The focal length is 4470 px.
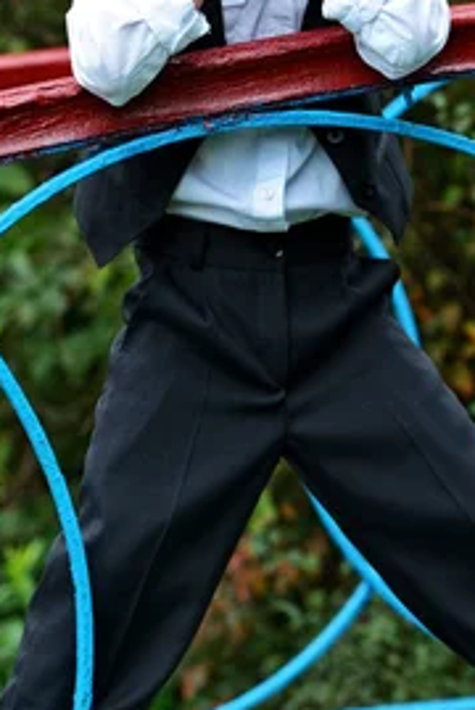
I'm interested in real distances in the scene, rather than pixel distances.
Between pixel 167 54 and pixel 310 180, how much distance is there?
0.53m

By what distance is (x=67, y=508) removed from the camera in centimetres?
435

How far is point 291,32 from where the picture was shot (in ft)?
15.4

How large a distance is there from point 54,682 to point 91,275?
463 cm

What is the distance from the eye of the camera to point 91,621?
14.6 feet

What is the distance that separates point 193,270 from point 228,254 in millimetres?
41

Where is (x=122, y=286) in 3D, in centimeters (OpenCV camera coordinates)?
(-24, -14, 944)

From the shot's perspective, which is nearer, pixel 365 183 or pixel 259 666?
pixel 365 183

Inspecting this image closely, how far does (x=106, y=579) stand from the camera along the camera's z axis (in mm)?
4738

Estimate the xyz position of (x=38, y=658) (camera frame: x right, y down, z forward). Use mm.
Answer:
(-210, 320, 4729)

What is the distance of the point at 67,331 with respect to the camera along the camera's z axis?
34.6 ft

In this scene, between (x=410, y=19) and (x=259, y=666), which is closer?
(x=410, y=19)

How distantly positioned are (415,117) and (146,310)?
367cm

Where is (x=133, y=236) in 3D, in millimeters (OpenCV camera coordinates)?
(-111, -126, 4758)

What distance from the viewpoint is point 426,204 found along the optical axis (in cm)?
860

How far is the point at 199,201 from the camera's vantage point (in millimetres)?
4796

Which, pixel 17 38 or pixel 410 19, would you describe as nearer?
pixel 410 19

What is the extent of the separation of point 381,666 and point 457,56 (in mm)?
3802

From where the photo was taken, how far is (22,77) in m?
6.25

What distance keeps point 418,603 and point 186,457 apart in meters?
0.35

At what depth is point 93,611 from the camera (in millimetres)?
4739
